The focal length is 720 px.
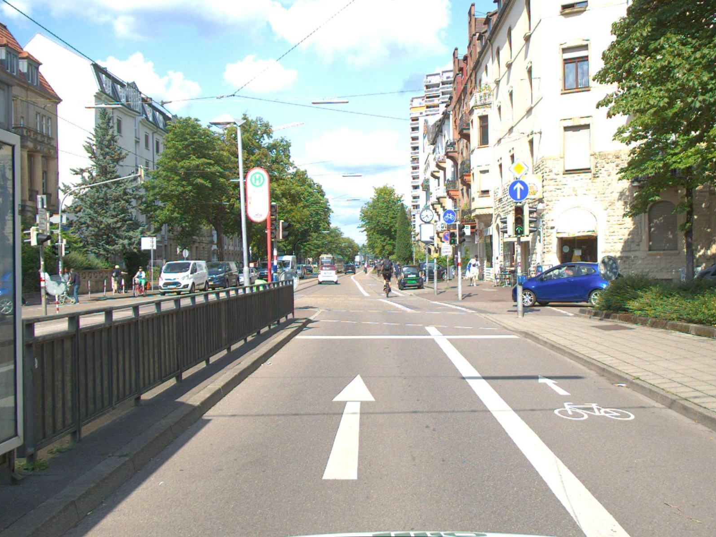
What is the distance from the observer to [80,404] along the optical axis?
565 cm

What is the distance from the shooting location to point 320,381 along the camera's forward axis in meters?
9.37

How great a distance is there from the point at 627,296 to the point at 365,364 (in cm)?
936

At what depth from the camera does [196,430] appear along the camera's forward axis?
6644 mm

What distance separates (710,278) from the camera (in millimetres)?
16580

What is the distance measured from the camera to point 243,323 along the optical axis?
40.5 ft

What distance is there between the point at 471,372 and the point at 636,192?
21785mm

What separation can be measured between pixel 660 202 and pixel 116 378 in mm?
28551

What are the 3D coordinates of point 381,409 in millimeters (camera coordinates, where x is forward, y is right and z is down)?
(7480, 239, 1394)

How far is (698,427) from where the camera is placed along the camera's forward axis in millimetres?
6690

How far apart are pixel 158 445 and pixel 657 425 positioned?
14.9 ft

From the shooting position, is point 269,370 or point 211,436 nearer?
point 211,436

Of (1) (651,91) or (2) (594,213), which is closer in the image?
(1) (651,91)

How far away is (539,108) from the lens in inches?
1331

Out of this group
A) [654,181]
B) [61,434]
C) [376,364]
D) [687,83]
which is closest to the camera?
[61,434]

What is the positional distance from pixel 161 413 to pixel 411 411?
252 cm

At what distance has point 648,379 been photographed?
29.1 ft

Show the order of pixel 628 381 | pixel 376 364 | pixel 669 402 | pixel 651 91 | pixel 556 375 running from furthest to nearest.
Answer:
1. pixel 651 91
2. pixel 376 364
3. pixel 556 375
4. pixel 628 381
5. pixel 669 402

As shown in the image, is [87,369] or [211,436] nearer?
[87,369]

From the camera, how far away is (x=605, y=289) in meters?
19.3

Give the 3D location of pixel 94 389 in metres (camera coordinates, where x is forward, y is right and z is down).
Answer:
(5.91, -2.11, 0.92)

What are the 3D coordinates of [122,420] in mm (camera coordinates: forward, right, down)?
(6413, -2050, 1268)

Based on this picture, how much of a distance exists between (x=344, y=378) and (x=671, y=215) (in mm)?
24899
